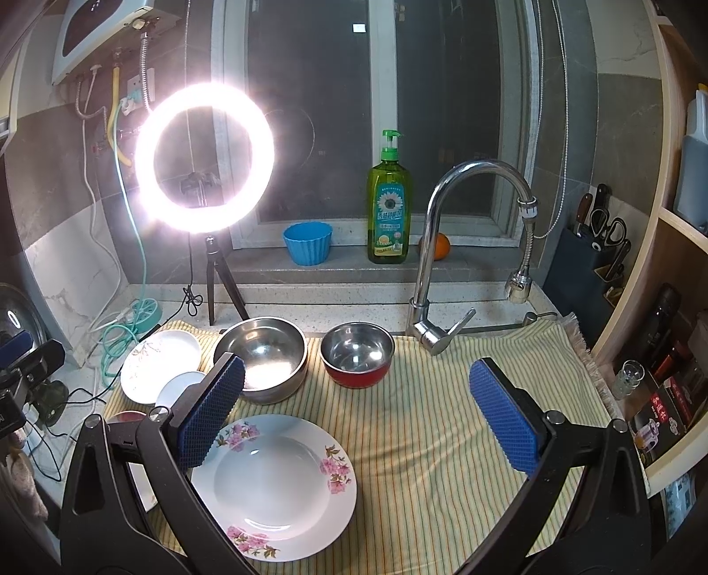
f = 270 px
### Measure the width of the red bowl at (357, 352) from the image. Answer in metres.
About 0.108 m.

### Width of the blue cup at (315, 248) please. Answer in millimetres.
About 97 mm.

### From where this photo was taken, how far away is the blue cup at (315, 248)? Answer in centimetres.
About 57.6 cm.

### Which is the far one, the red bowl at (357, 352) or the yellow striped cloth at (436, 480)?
The red bowl.

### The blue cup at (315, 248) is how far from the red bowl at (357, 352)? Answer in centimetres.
About 25.1 cm.

